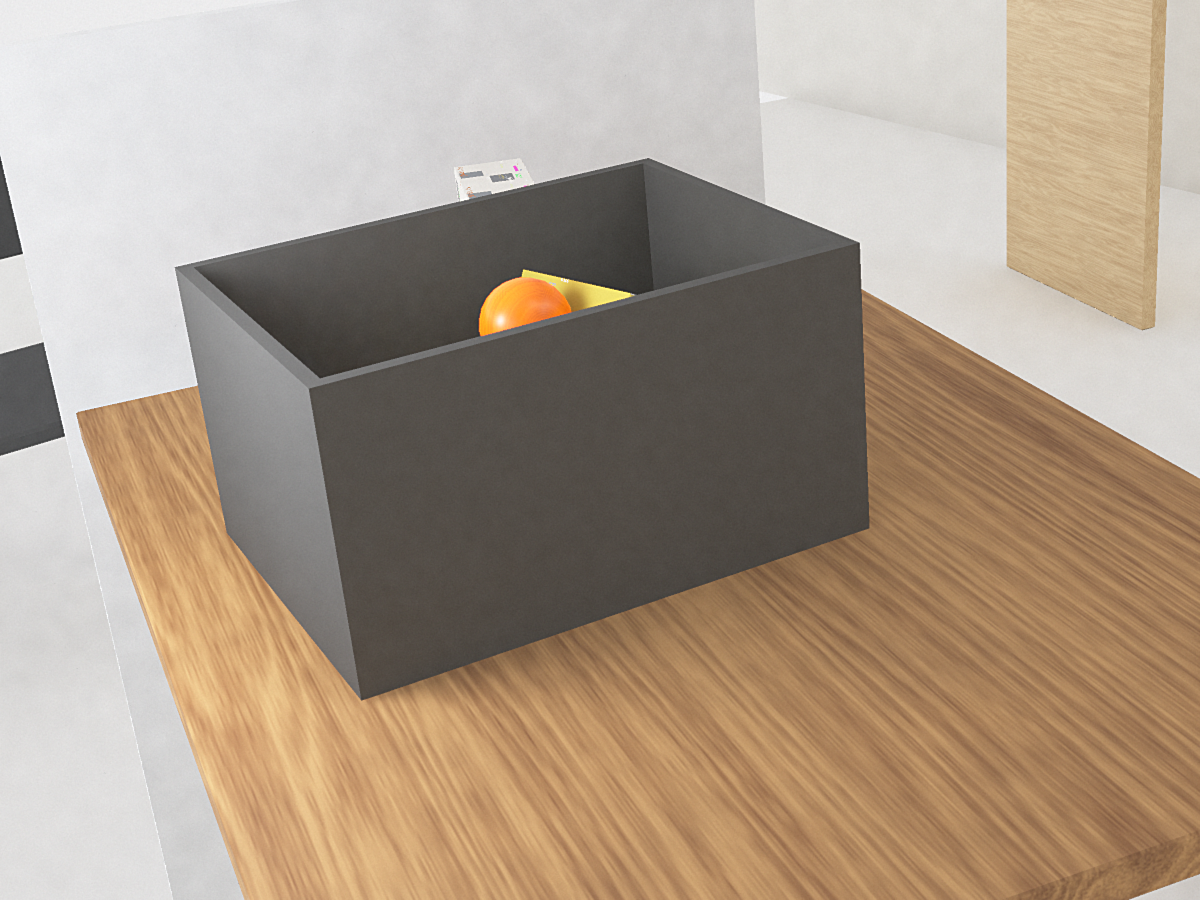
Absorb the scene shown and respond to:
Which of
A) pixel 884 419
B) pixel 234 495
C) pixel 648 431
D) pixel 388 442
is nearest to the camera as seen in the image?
pixel 388 442

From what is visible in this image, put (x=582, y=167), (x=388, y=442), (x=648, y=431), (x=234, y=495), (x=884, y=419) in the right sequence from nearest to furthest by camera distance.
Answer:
(x=388, y=442)
(x=648, y=431)
(x=234, y=495)
(x=884, y=419)
(x=582, y=167)

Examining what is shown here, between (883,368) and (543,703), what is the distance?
58.7 cm

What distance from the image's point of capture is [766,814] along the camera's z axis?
1.031 meters

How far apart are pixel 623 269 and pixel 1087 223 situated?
298.9cm

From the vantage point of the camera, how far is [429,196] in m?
1.854

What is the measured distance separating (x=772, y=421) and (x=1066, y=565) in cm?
22.6

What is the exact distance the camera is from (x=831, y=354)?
4.161 ft

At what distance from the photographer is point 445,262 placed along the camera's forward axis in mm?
1428

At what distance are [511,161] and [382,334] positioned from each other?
0.846 ft

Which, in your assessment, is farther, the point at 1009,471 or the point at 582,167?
the point at 582,167

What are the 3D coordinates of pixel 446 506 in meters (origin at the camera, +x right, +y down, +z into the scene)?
(-0.098, 0.036, 1.164)

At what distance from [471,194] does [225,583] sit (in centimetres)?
39.2

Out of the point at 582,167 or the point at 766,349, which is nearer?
the point at 766,349

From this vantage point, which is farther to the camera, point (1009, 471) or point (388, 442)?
point (1009, 471)

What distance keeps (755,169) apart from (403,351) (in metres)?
0.673

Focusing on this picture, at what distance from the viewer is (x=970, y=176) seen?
537.5 cm

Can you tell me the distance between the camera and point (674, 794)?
3.465 feet

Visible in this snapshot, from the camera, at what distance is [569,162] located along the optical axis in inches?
74.72

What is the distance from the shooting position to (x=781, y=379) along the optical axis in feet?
4.118

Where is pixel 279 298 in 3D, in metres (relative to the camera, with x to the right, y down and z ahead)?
(-0.242, -0.114, 1.374)

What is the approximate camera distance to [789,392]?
126.2cm

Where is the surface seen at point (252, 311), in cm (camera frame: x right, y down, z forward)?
(-26.1, -10.4, 136.7)
